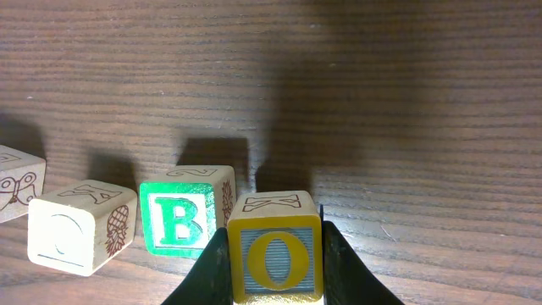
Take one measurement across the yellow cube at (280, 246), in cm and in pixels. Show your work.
True size: about 2.8 cm
Edges: (229, 248), (321, 246)
Size in pixels = sqrt((321 - 229)^2 + (248 - 246)^2) = 92 px
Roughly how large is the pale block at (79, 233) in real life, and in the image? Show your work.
True size: about 4.3 cm
Edges: (75, 273), (86, 180)
Size in pixels = sqrt((86 - 75)^2 + (273 - 180)^2) = 94 px
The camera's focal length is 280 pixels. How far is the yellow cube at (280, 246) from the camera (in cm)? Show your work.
Distance from the camera = focal length * true size / size in pixels = 280 * 2.8 / 92 = 8.5 cm
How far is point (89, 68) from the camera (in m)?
0.13
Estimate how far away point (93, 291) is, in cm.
15.3
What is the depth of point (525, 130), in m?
0.11
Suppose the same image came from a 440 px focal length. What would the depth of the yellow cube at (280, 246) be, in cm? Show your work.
Distance from the camera = focal length * true size / size in pixels = 440 * 2.8 / 92 = 13.4 cm
